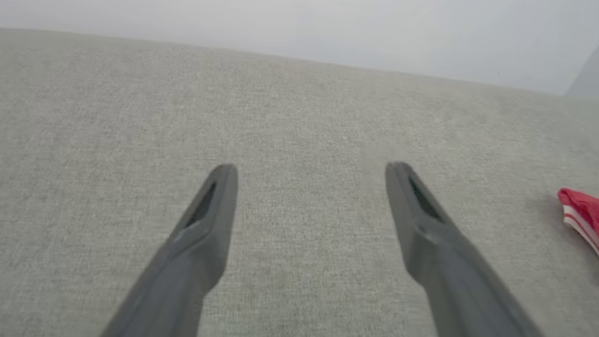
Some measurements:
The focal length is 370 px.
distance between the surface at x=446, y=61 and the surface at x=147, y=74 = 514 mm.
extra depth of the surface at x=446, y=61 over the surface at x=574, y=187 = 332 mm.
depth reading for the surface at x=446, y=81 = 430 mm.
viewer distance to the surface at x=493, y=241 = 247 mm.
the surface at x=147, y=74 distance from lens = 337 mm.
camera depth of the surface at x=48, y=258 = 195 mm.
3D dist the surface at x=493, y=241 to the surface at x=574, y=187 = 124 mm.
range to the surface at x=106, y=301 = 186 mm.
